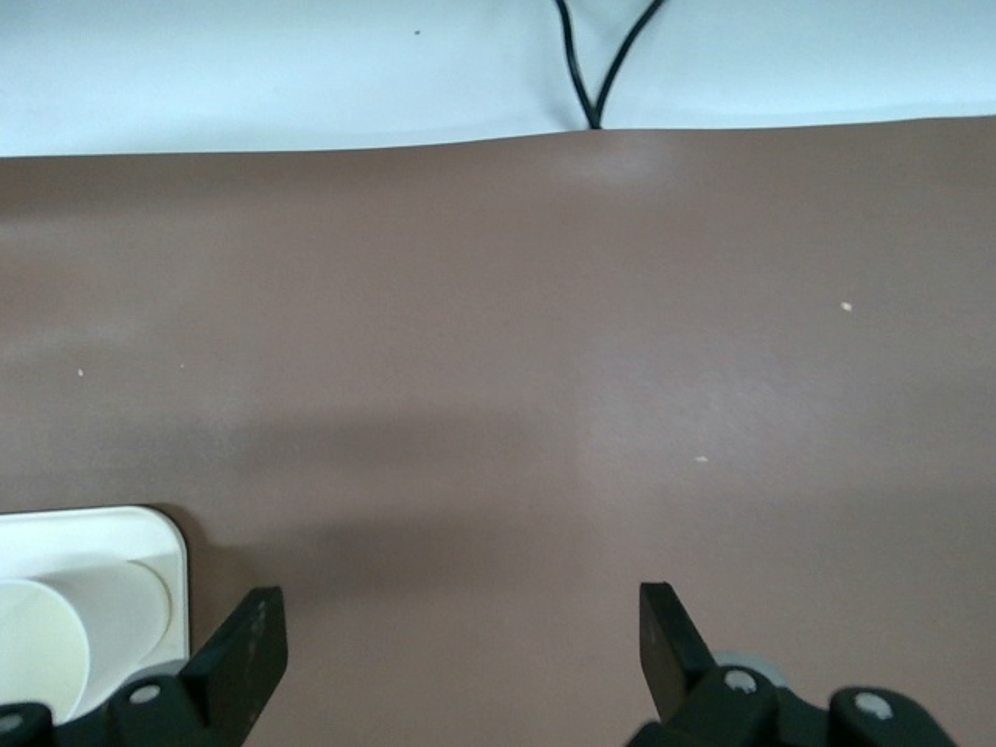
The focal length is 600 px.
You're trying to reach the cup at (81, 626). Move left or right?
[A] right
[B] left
B
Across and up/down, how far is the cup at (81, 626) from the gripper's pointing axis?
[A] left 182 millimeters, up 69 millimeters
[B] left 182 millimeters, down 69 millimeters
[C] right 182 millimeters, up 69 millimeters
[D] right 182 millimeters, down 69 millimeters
B
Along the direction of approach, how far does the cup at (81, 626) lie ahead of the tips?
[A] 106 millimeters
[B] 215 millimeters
A
